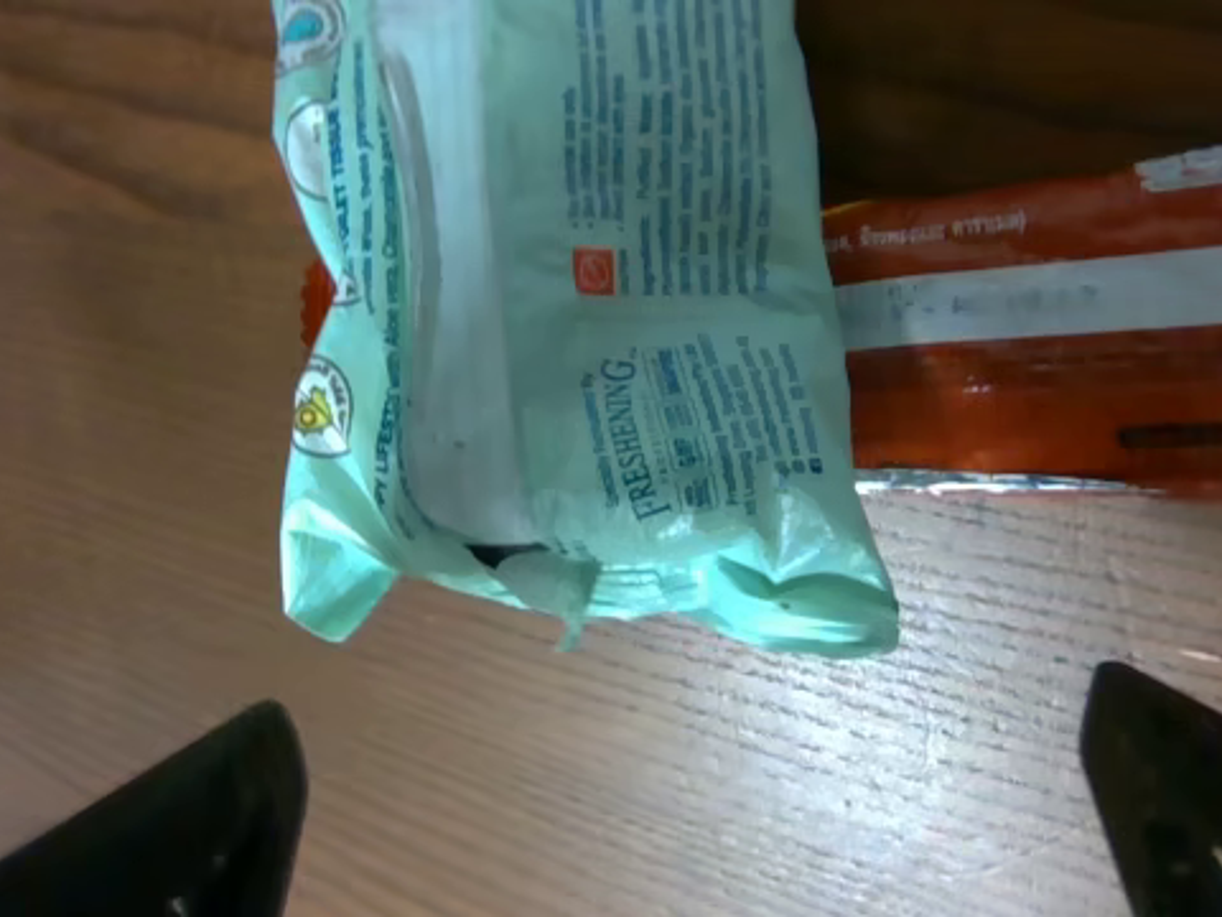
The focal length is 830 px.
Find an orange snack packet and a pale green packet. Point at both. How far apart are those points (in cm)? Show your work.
Orange snack packet: at (1190, 327), depth ≈ 9.7 cm
Pale green packet: at (571, 398), depth ≈ 8.9 cm
Offset in the image plane ≈ 7.2 cm
Depth offset = 9.7 - 8.9 = 0.8 cm
Straight-line distance = sqrt(offset in the image plane^2 + depth offset^2) = sqrt(7.2^2 + 0.8^2) = 7.2 cm
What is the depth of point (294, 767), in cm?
8.3
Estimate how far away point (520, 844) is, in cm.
18.9
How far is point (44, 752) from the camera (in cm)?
25.9
